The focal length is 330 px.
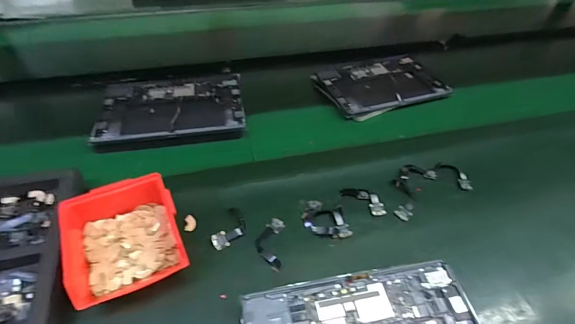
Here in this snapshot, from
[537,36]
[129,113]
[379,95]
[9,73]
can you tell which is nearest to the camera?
[129,113]

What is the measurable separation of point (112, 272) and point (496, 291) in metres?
0.474

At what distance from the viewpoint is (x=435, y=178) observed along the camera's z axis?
0.535 metres

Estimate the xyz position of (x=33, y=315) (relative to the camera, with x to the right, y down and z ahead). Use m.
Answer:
(-0.266, 0.161, 0.345)

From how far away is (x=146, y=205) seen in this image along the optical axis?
0.463m

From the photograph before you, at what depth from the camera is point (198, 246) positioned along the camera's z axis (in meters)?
0.439

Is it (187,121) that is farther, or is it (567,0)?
(567,0)

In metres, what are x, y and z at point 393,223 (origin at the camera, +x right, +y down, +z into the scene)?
(0.156, 0.090, 0.483)

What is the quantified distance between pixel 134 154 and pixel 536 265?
24.76 inches

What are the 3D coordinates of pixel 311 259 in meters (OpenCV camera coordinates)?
(0.032, 0.130, 0.437)

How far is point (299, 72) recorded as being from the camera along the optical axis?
890 millimetres

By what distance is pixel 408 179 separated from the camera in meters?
0.528

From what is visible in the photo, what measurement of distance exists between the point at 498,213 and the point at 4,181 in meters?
0.773

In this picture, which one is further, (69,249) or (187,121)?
(187,121)

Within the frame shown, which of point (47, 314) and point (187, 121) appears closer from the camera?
point (47, 314)

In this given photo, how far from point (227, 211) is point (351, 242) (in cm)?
18.4

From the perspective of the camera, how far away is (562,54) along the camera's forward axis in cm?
111.4

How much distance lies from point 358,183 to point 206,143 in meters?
0.272

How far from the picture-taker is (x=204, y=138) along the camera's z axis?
0.577m

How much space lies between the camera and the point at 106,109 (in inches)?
23.39

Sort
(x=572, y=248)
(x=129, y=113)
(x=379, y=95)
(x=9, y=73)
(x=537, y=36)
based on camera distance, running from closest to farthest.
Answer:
(x=572, y=248)
(x=129, y=113)
(x=379, y=95)
(x=9, y=73)
(x=537, y=36)

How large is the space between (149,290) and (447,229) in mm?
414

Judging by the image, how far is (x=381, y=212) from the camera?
490 millimetres
